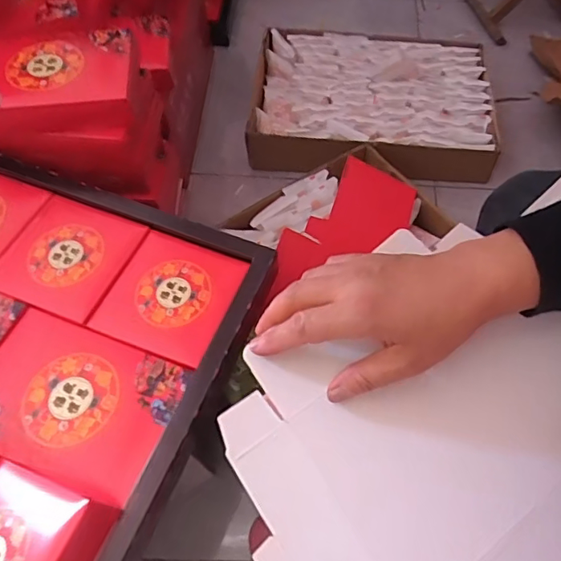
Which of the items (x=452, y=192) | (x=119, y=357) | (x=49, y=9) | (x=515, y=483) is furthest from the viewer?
(x=452, y=192)

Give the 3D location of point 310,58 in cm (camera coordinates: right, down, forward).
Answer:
(6.1, -45.2, 99.8)

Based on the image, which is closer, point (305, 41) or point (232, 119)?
point (305, 41)

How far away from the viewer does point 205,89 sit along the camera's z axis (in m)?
1.099

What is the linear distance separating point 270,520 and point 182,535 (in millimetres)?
431

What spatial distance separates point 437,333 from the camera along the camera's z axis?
29.8 centimetres

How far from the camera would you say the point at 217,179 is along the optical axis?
977 mm

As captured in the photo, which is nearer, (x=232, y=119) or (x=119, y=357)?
(x=119, y=357)

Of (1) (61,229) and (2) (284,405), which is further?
(1) (61,229)

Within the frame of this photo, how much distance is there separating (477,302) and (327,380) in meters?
0.111

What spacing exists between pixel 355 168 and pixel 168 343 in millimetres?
426

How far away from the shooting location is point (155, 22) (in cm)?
79.7

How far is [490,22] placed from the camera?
113.4 cm

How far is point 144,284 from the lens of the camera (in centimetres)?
58.7

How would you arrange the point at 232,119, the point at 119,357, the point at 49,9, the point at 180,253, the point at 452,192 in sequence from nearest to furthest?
the point at 119,357, the point at 180,253, the point at 49,9, the point at 452,192, the point at 232,119

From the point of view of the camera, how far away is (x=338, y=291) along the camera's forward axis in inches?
12.60

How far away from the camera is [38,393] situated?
53.3 centimetres

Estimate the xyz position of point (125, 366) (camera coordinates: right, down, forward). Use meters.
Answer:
(-0.150, 0.082, 0.543)

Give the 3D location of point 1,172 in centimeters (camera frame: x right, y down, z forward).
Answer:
(-33.7, -13.5, 66.0)

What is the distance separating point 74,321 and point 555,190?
1.582 feet

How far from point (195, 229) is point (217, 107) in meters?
0.624

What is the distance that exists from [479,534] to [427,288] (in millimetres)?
152

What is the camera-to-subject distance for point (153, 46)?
0.775 metres
